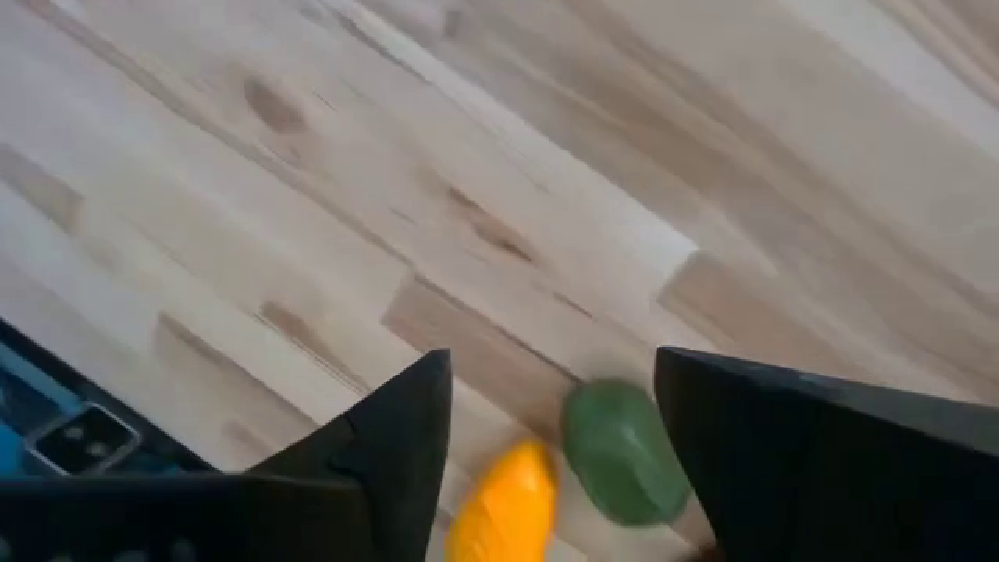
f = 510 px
### How far do I need to slide sideways to line up with the green fruit?
Right 3.9 centimetres.

### How far do I need to slide sideways to line up with the mango?
Left 1.4 centimetres.

### The mango — how far ahead of the fingertips along the approach axis?
9.1 centimetres.

### How far in front of the end effector tip, along its axis, is the green fruit?
8.2 centimetres.

### Wrist camera view: which way, up or down, to aim the gripper at the mango?
Down.

